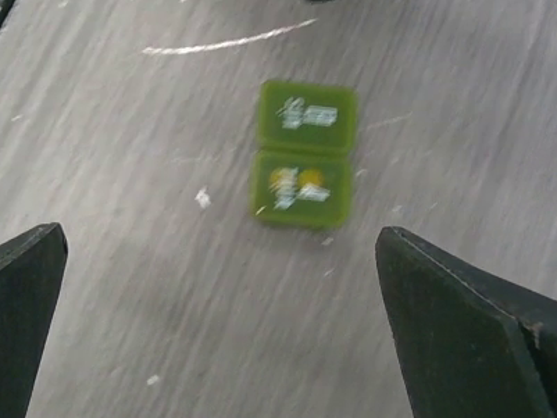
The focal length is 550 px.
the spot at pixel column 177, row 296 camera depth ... 9 in.
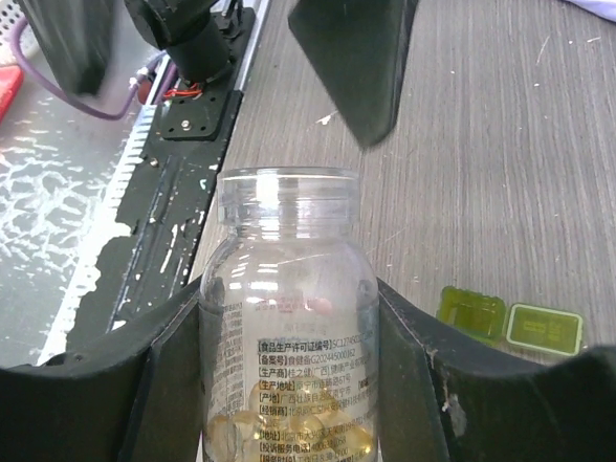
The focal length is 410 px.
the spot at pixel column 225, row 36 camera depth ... 19 in.
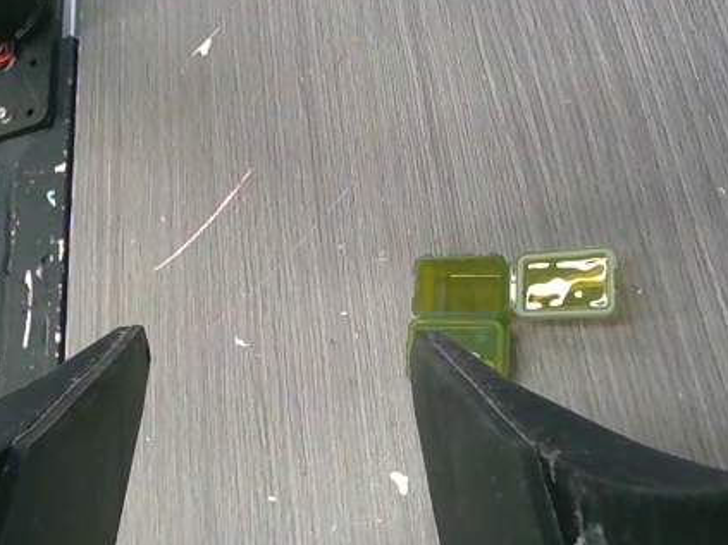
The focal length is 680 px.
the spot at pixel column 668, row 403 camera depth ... 11 in.
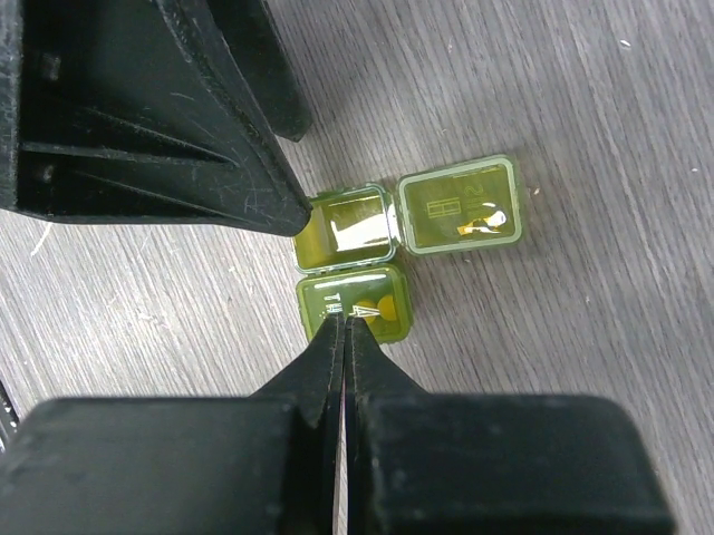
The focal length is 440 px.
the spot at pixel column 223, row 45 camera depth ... 4 in.
